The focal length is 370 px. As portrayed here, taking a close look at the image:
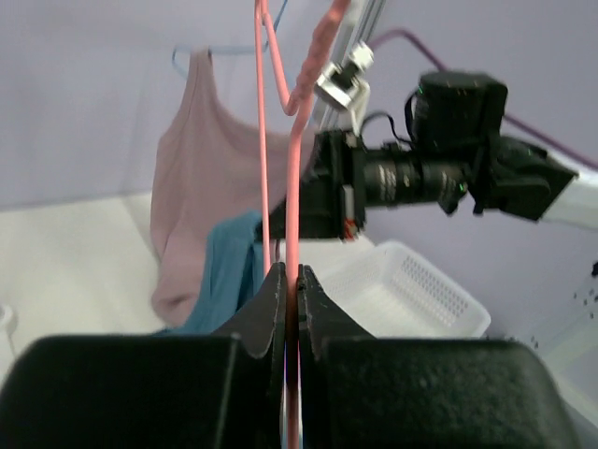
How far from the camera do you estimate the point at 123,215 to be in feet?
2.558

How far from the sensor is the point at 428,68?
0.888 meters

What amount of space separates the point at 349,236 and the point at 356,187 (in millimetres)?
44

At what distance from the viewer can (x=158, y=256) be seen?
28.21 inches

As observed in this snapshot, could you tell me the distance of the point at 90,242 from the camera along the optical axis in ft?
2.264

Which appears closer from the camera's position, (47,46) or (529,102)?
(47,46)

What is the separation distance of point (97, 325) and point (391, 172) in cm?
50.5

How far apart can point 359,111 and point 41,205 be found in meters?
0.704

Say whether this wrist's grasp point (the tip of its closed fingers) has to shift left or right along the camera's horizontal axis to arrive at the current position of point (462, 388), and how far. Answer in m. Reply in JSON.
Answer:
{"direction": "right", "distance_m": 0.016}

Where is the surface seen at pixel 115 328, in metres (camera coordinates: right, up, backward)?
(-0.291, -0.158, -0.568)

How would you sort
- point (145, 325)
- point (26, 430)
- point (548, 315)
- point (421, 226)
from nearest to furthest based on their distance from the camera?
1. point (26, 430)
2. point (145, 325)
3. point (548, 315)
4. point (421, 226)

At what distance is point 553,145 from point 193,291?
29.45 inches

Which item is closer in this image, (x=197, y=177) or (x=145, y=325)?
(x=145, y=325)

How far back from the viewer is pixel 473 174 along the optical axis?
33.4 cm

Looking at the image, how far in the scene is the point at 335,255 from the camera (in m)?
0.906

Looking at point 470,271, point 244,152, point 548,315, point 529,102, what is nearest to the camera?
point 244,152

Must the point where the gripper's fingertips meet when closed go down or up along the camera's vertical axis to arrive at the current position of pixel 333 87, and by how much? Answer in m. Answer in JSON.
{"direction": "up", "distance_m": 0.141}

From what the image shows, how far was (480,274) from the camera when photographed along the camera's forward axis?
0.895m

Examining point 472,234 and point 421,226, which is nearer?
point 472,234

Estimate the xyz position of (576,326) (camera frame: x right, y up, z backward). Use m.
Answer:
(0.586, -0.210, -0.765)

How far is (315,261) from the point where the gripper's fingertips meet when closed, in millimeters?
716

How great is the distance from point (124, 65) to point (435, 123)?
0.603 meters

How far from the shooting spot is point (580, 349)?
2.524 ft

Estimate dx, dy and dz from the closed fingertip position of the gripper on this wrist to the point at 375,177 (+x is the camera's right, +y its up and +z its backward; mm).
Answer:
(67, 63, -169)

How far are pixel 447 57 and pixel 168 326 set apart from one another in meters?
0.821

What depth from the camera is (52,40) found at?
574mm

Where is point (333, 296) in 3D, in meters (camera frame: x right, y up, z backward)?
(0.065, -0.137, -0.723)
